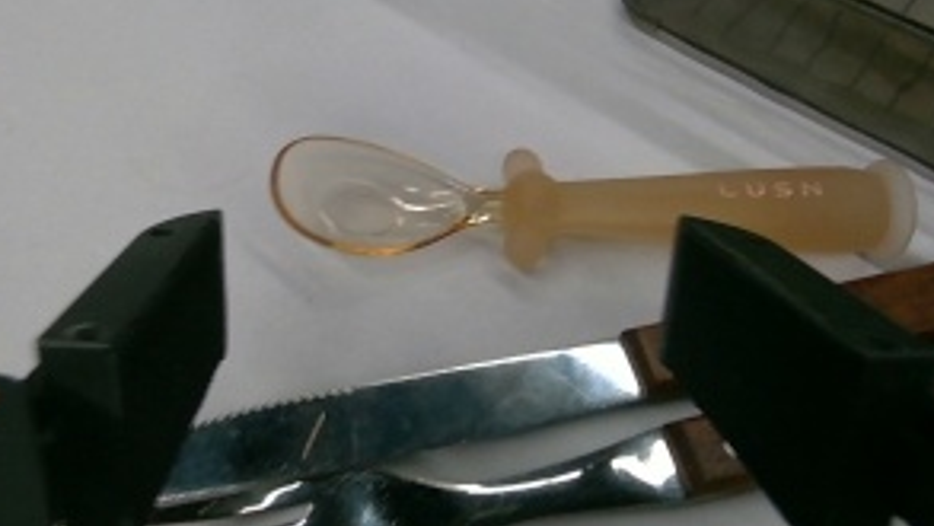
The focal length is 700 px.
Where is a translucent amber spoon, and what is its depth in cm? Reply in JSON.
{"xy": [364, 199], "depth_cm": 16.0}
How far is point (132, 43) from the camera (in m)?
0.195
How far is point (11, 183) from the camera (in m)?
0.170
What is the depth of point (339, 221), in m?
0.157
